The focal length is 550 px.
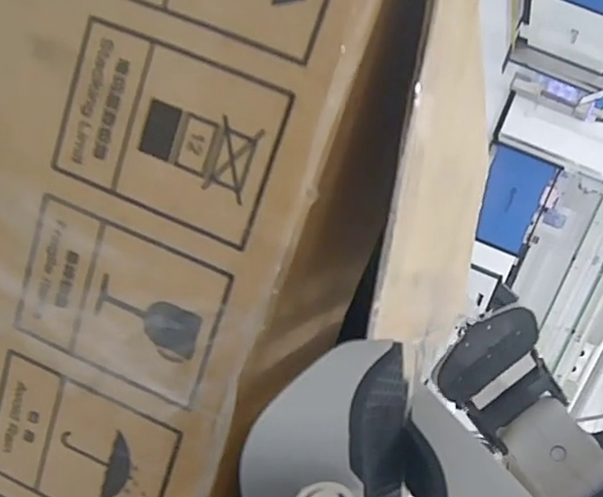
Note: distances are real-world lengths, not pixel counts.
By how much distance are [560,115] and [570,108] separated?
0.15 metres

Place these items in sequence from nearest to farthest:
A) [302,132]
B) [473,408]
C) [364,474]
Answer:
[364,474]
[302,132]
[473,408]

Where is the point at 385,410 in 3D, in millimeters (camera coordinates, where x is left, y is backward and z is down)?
(-16, -104, 31)

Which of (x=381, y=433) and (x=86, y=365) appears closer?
(x=381, y=433)

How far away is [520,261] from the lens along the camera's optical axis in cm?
639.8

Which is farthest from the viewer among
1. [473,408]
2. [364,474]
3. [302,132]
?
[473,408]

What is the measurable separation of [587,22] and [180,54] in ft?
17.42

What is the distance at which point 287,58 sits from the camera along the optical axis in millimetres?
120

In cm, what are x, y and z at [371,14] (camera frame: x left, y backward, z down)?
(-1.4, -11.7, -4.5)

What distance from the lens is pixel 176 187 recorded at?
0.413 feet

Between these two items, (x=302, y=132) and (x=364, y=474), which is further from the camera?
(x=302, y=132)

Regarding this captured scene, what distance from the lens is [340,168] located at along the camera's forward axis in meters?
0.12

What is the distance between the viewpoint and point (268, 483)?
0.09m

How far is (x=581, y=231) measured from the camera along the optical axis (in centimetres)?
627.0

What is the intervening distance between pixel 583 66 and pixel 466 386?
5904mm

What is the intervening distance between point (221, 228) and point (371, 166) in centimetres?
3.9

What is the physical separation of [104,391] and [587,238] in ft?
22.91

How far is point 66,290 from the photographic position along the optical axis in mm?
133

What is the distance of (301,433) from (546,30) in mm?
5720

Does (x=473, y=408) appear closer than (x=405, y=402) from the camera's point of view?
No

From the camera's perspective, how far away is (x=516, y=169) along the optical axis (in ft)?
20.16

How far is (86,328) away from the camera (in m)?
0.13

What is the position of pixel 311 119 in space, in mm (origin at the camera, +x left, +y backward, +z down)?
(-2, -118, -25)
